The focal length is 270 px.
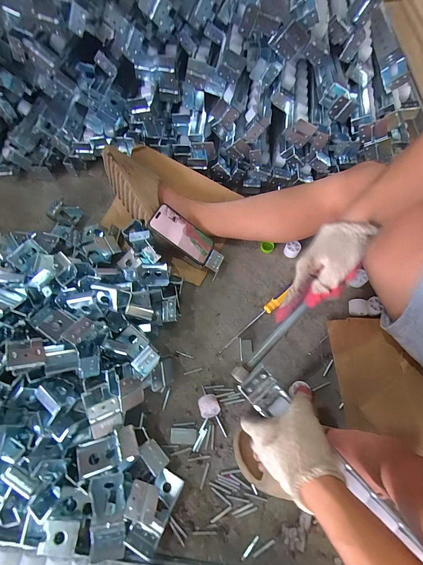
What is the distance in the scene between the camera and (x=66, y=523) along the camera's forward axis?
37.6 centimetres

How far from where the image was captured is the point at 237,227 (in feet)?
1.984

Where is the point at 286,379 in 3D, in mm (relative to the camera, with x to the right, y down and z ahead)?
(145, 186, 513)

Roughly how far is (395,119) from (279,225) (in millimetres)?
360

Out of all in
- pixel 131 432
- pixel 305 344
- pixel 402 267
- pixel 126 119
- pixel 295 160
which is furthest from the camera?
pixel 126 119

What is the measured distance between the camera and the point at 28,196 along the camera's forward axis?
72.8cm

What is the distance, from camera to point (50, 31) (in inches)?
21.44

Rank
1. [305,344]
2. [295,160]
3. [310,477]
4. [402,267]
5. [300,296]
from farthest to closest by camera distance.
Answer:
[295,160], [305,344], [402,267], [300,296], [310,477]

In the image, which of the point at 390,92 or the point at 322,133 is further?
the point at 390,92

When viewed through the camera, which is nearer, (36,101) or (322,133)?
(322,133)

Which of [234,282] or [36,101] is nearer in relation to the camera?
[234,282]

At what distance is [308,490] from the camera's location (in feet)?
0.846

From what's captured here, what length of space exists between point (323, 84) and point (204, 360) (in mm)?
642

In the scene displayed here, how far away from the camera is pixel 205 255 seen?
588mm

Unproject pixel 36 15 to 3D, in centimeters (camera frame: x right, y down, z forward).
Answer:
(-33.8, -51.7, 51.4)

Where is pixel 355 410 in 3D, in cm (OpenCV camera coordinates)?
(24.9, 22.1, 46.0)

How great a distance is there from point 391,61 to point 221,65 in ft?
1.277

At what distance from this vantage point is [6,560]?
37.4cm

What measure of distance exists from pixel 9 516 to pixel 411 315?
27.27 inches

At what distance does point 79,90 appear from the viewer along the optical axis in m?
0.706

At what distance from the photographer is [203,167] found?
65.3 centimetres

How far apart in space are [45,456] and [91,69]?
0.844 metres

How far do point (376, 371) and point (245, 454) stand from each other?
0.288 metres
